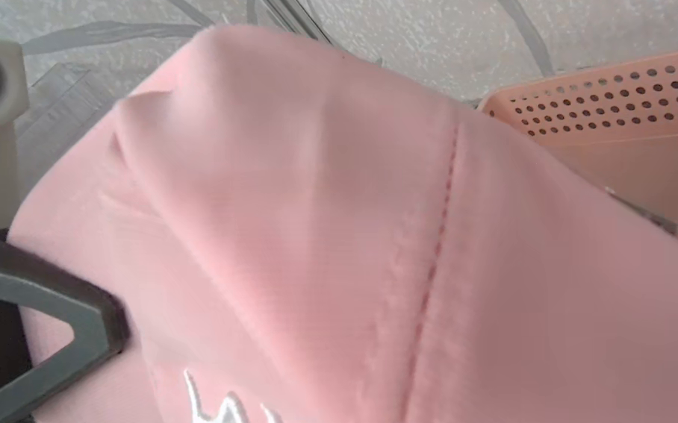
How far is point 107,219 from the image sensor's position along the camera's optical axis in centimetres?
13.3

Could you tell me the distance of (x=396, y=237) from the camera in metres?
0.086

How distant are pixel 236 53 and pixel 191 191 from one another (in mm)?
42

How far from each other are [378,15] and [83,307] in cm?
67.6

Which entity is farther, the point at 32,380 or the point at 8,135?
the point at 8,135

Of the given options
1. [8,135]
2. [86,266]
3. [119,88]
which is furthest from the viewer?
[119,88]

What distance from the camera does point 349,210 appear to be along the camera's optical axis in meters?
0.092

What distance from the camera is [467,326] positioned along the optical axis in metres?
0.075

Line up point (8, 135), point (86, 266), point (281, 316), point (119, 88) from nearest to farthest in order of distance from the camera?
point (281, 316), point (86, 266), point (8, 135), point (119, 88)

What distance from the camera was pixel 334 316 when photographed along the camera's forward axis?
8.2cm

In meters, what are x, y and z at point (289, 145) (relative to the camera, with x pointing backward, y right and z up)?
(-0.105, -0.009, 0.013)

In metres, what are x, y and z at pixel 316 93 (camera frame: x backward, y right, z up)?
(-0.115, -0.004, 0.025)

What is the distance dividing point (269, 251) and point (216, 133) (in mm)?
33

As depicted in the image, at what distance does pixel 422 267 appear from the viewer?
0.082 metres

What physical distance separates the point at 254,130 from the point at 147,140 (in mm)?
24

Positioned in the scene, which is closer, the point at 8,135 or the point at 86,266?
the point at 86,266

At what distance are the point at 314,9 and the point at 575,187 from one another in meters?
0.820

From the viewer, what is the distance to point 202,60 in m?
0.130

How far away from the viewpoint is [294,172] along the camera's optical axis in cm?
10.0

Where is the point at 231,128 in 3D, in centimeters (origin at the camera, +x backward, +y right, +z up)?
(-11.2, -2.2, 1.6)

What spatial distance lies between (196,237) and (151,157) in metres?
0.023

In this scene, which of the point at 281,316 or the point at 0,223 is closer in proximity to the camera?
the point at 281,316

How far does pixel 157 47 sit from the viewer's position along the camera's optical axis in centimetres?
79.4
